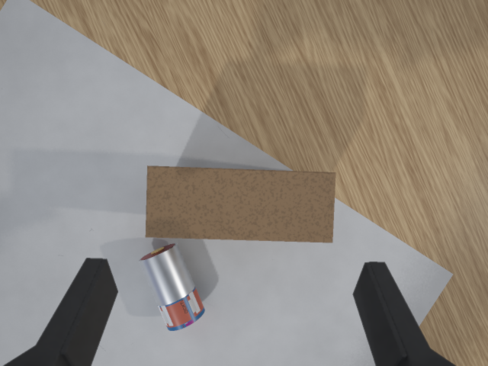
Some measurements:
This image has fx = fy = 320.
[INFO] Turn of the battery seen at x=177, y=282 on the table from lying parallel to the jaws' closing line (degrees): 67
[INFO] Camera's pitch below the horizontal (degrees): 88
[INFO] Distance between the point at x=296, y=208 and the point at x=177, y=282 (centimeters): 11.9
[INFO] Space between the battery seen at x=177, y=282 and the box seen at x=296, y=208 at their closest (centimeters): 2.0
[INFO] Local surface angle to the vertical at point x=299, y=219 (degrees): 90
